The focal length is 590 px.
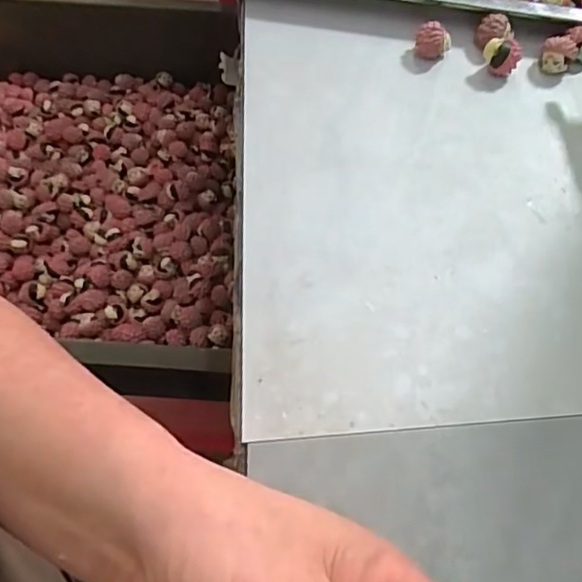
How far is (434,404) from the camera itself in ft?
0.84

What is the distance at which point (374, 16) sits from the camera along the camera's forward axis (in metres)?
0.36

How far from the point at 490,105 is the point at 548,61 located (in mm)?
45

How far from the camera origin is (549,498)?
0.773ft

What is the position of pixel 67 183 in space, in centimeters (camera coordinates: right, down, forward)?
(-23.4, -11.6, 65.0)

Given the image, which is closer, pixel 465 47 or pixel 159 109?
pixel 465 47

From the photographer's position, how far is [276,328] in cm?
27.8

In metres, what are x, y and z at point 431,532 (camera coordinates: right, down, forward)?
(0.056, 0.095, 0.236)

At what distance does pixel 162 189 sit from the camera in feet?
2.09

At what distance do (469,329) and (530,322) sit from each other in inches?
1.19

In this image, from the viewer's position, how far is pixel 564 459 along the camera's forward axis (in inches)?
9.53

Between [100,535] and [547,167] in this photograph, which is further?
[547,167]

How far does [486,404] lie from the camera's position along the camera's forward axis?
0.835 feet

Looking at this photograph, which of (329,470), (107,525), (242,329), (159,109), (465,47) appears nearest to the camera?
(107,525)

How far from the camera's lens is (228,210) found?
25.24 inches

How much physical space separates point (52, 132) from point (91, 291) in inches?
8.98

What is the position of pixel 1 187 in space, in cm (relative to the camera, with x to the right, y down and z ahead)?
(-30.1, -11.1, 64.9)

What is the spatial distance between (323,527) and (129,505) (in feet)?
0.20

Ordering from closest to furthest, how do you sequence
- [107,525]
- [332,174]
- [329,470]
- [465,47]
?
[107,525] < [329,470] < [332,174] < [465,47]

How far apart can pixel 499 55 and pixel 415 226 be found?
124mm

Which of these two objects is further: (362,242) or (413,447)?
(362,242)

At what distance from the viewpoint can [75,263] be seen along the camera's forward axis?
614 mm
